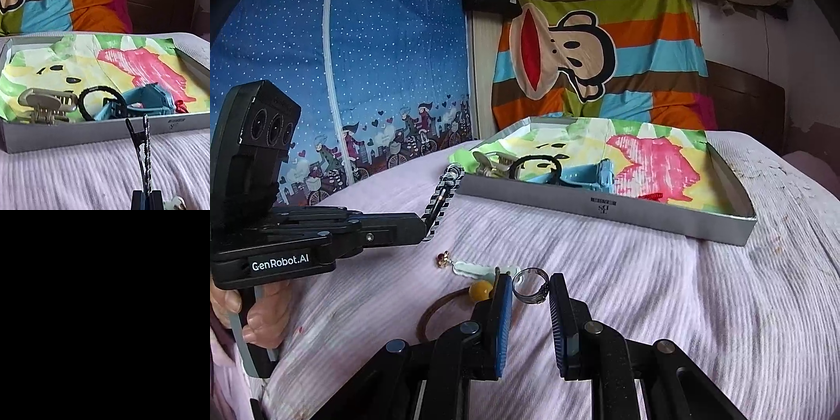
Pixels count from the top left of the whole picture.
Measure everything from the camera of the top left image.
[request] Estimate, in the real 3D scene, the distance from the grey tray near (111,133) to pixel (187,108). Use cm. Return JSON.
[reply] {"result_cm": 15.3}
[request] Estimate, in the real 3D scene, the distance from the blue clip near (145,102) to pixel (66,7). Use cm. Return JSON.
[reply] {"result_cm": 113.2}
[request] Estimate, in the real 3D scene, the distance from pixel (105,98) to pixel (56,13). Use cm. Return JSON.
[reply] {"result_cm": 108.1}
[request] Estimate, in the real 3D scene, the distance from pixel (166,56) to pixel (114,4). Use cm. Return JSON.
[reply] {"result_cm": 107.5}
[request] Order the grey tray near (111,133) and pixel (187,108) by distance to the camera: which is closest? Return JSON.
[reply] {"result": "grey tray near (111,133)"}
